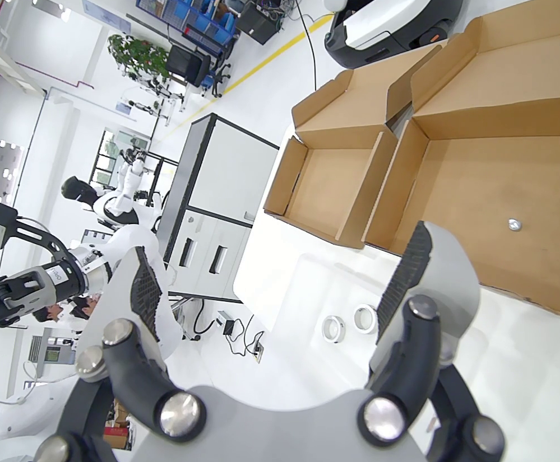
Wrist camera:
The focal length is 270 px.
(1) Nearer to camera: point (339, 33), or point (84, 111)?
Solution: point (339, 33)
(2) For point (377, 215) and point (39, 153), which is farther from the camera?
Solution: point (39, 153)
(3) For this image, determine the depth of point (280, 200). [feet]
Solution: 2.4 ft
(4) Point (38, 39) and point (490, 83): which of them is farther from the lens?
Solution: point (38, 39)
